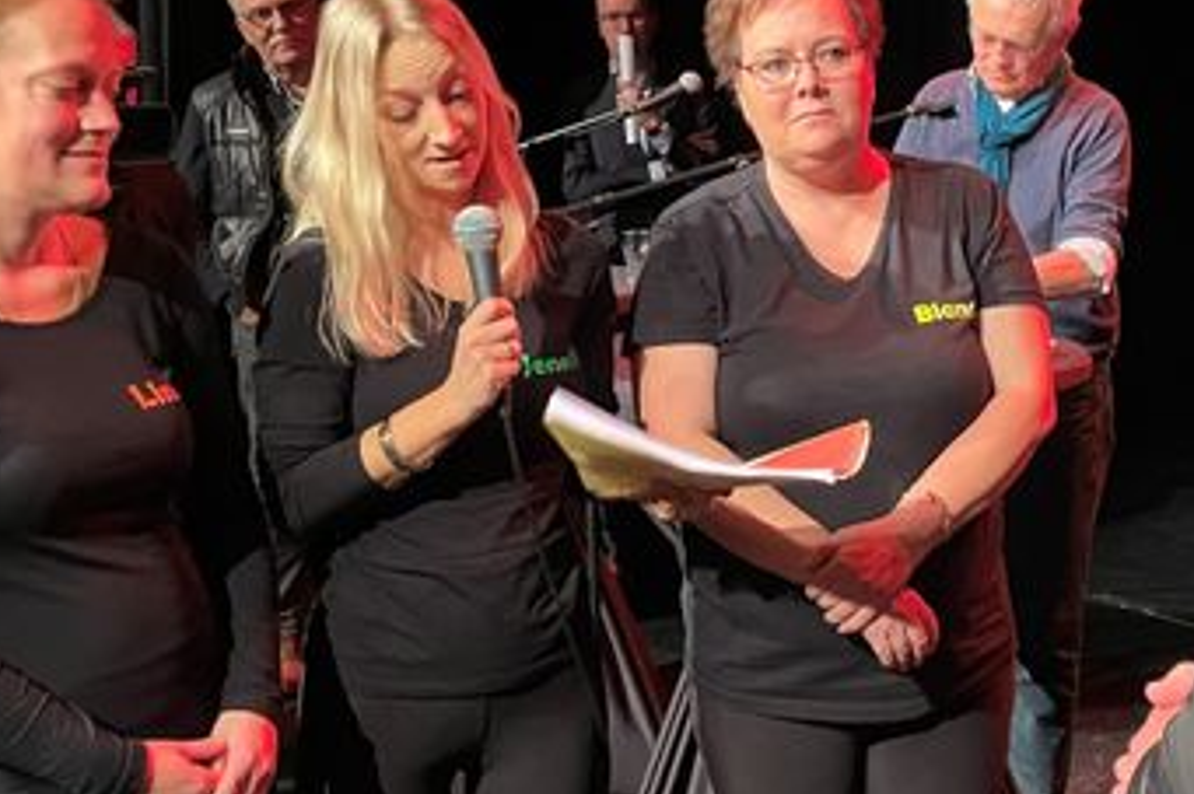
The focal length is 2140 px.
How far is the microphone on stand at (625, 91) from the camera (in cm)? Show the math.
Endpoints: (621, 32), (632, 145)
Real size: about 30.8 cm
Size in the image = sqrt((632 - 621)^2 + (145 - 32)^2) = 114 px
Distance = focal length * real size / size in the image = 2140 * 30.8 / 114 = 578.2 cm
